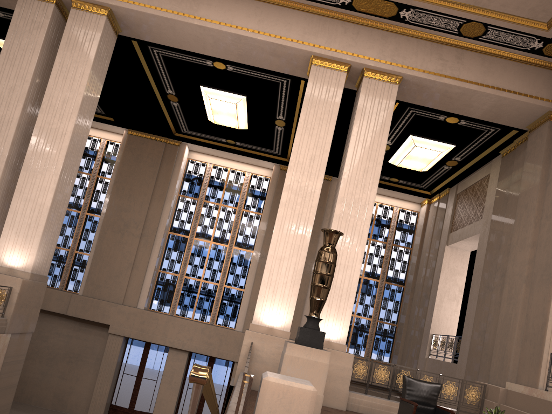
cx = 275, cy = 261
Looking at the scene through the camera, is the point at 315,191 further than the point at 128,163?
No

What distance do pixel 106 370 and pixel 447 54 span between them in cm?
1247

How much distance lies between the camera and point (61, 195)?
9.00 meters

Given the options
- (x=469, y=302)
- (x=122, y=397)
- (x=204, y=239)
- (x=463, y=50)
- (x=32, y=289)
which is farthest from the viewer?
(x=204, y=239)

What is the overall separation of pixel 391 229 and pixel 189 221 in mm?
6923

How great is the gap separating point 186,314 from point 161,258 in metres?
2.05

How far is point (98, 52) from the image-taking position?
915 cm

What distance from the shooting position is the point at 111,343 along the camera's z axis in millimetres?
14681

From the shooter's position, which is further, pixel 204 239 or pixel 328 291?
pixel 204 239

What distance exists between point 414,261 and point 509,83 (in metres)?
7.53

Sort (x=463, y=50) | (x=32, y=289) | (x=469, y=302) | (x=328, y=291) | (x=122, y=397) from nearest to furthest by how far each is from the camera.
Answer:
(x=328, y=291)
(x=32, y=289)
(x=463, y=50)
(x=469, y=302)
(x=122, y=397)

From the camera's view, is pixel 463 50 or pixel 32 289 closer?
pixel 32 289

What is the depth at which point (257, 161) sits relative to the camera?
16077mm

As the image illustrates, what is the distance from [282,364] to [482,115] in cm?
690

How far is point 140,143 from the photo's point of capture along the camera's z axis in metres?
15.8

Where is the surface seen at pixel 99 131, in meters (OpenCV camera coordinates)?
(-6.08, -4.48, 16.39)

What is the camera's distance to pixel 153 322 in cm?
1473

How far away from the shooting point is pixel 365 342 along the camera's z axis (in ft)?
52.2

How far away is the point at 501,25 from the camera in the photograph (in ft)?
27.8

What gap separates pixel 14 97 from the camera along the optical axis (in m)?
8.88

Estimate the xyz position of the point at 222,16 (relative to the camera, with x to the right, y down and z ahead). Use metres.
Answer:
(-1.02, -4.68, 9.06)

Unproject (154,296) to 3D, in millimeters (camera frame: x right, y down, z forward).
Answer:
(-4046, 1173, 15807)

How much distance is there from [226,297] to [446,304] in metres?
6.93
